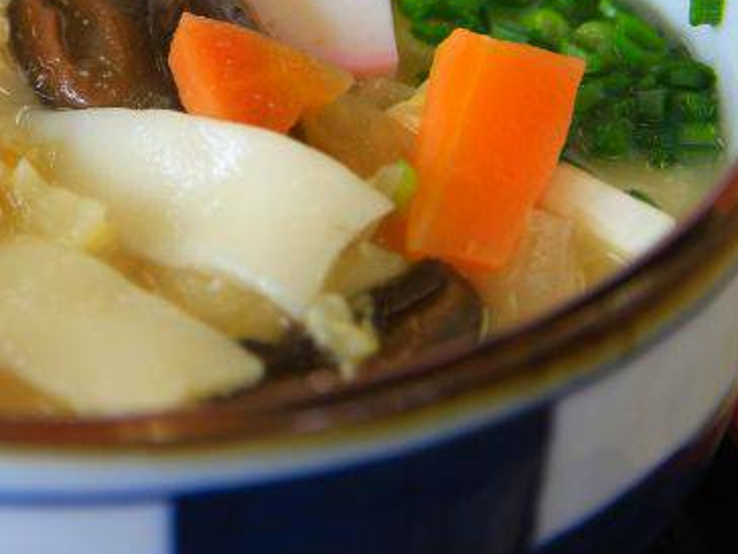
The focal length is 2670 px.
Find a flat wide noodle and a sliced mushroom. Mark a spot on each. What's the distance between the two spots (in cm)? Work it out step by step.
Flat wide noodle: at (213, 193), depth ~ 29.6 cm
Sliced mushroom: at (392, 319), depth ~ 28.4 cm
Difference across the image ~ 2.2 cm
Depth difference = 29.6 - 28.4 = 1.2 cm
Straight-line distance = sqrt(difference across the image**2 + depth difference**2) = sqrt(2.2**2 + 1.2**2) = 2.5 cm
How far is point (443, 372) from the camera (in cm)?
23.6
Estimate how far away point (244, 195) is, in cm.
29.3
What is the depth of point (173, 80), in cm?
32.0
